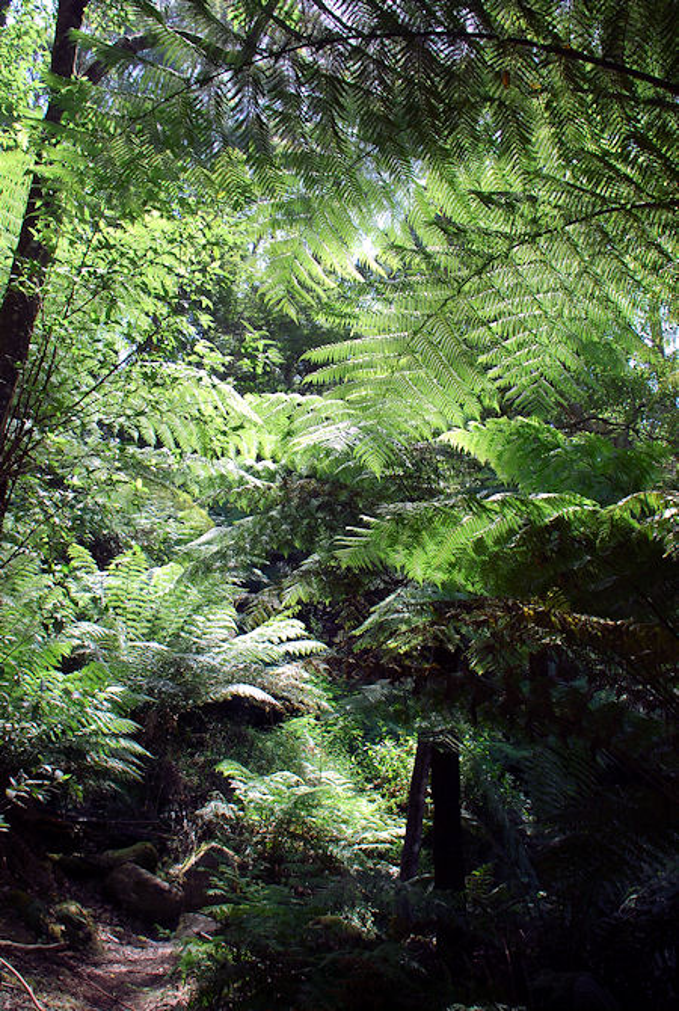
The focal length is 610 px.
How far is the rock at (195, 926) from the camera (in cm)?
433.6
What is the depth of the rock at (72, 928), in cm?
372.1
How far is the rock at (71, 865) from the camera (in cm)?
460.5
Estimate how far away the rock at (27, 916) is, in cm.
349.2
